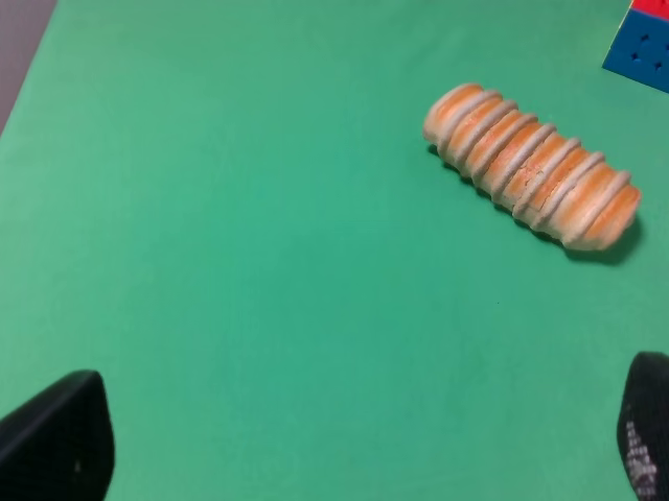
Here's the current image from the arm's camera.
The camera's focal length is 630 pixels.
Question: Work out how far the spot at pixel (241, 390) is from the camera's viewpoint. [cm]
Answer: Approximately 35.4 cm.

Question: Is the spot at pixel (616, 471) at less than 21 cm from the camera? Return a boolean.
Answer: False

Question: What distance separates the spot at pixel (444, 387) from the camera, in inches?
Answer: Approximately 14.0 in.

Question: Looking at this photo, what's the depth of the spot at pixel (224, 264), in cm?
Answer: Approximately 39.4 cm.

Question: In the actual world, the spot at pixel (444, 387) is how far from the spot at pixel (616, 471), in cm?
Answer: Approximately 9.6 cm.

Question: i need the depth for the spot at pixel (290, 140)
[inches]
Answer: Approximately 17.5 in.

